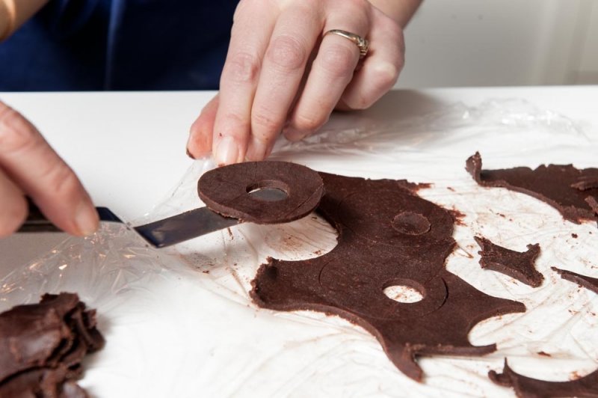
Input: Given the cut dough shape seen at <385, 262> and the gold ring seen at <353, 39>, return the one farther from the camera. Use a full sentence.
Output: Depth comparison of the cut dough shape seen at <385, 262> and the gold ring seen at <353, 39>: the farther is the gold ring.
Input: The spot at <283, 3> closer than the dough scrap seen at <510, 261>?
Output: no
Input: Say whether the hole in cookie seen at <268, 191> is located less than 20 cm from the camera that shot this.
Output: no
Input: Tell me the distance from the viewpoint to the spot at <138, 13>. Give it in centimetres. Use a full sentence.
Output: The estimated depth of the spot at <138, 13> from the camera is 58.7 cm.
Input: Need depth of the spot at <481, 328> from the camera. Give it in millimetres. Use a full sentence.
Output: Relative to the camera, the spot at <481, 328> sits at a depth of 378 mm.
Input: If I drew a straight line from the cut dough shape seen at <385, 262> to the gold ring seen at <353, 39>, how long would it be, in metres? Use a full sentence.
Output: The cut dough shape seen at <385, 262> and the gold ring seen at <353, 39> are 0.128 m apart.
